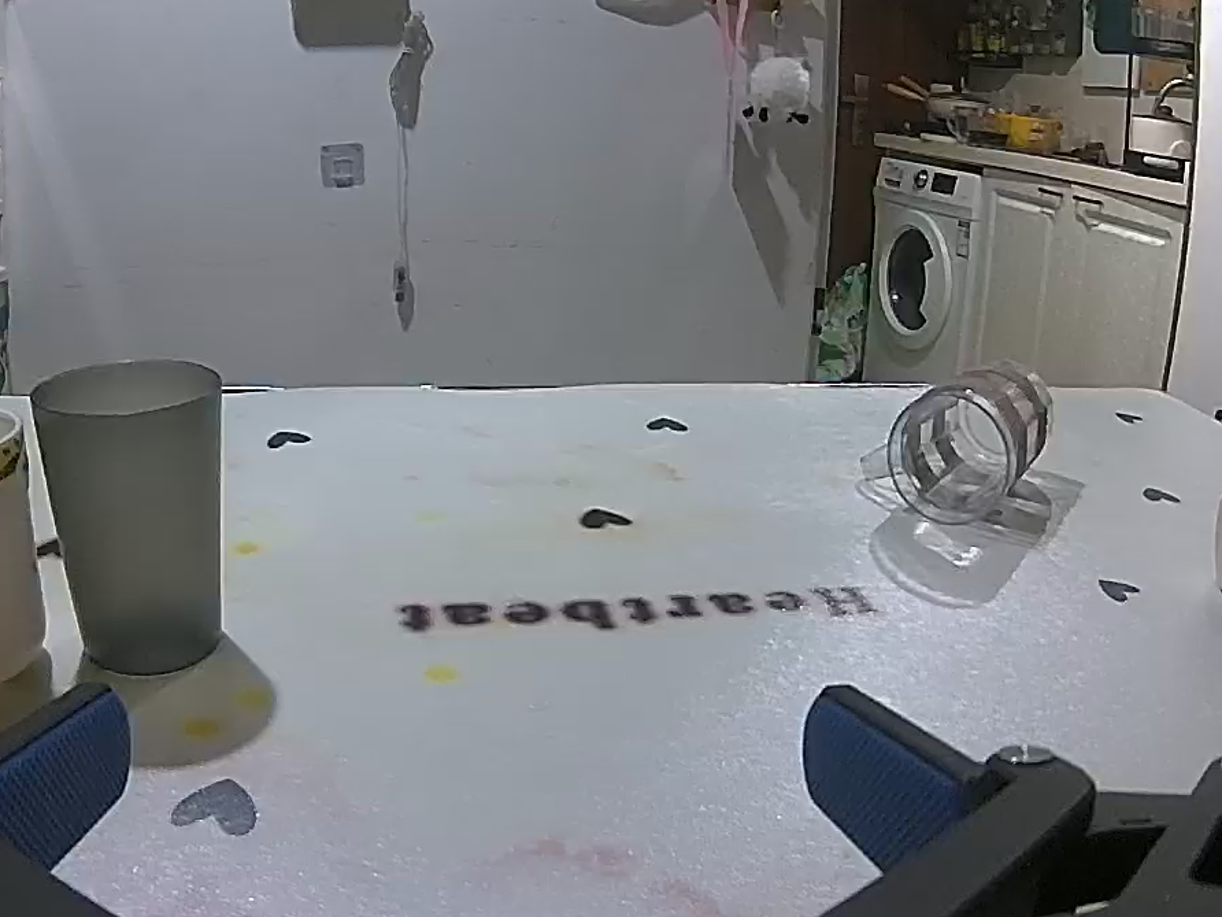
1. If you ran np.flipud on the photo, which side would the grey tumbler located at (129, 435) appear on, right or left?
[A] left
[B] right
A
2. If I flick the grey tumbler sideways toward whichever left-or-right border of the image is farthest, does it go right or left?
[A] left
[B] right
B
